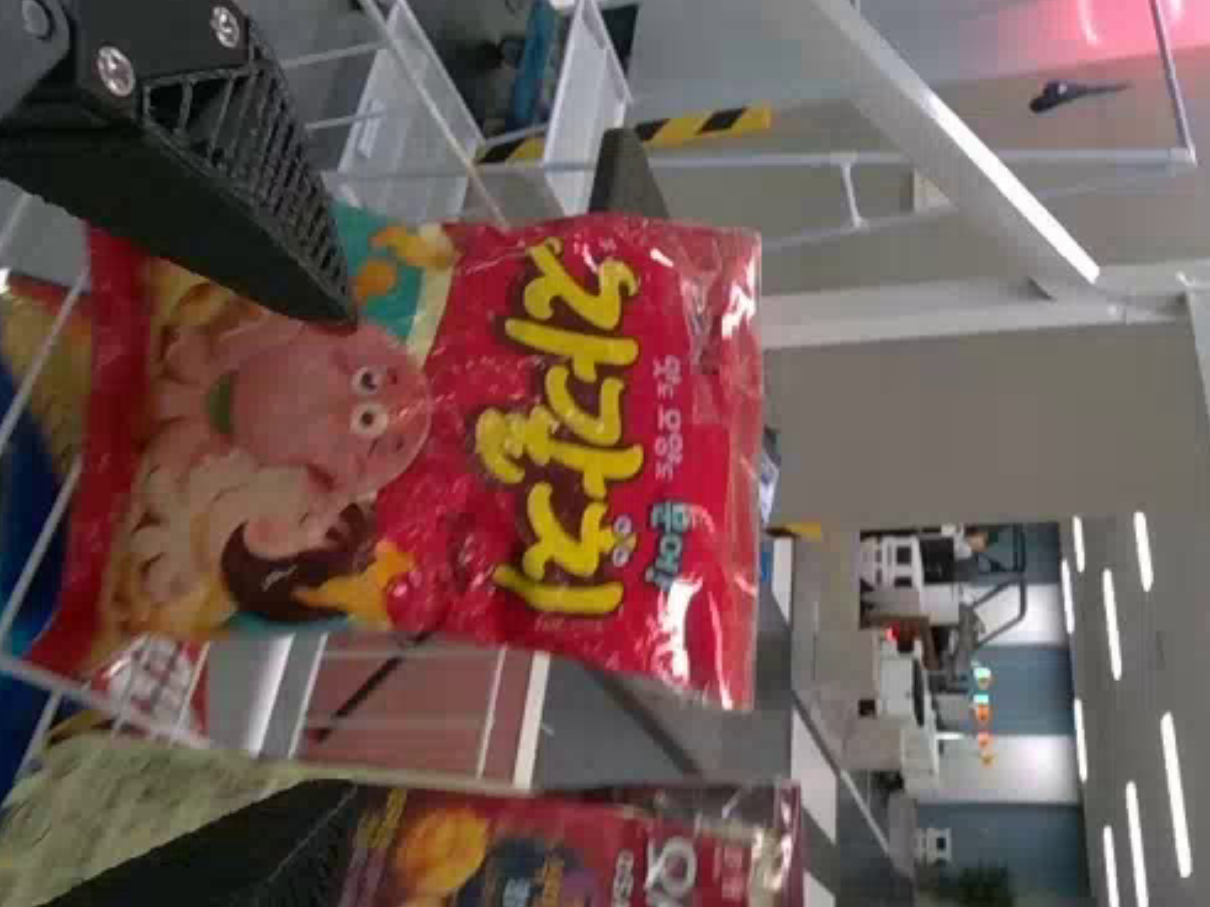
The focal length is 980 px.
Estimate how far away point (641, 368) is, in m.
0.330
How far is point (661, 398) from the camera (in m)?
0.331
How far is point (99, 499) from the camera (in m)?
0.285
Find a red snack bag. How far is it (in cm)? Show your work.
Location: (511, 459)
Edge pixels: (89, 430), (756, 466)
Size in pixels = √((756 - 89)² + (466 - 430)²) = 668 px
True size ≈ 21.1 cm
Distance from the camera = focal length · true size / size in pixels = 980 · 21.1 / 668 = 31.0 cm
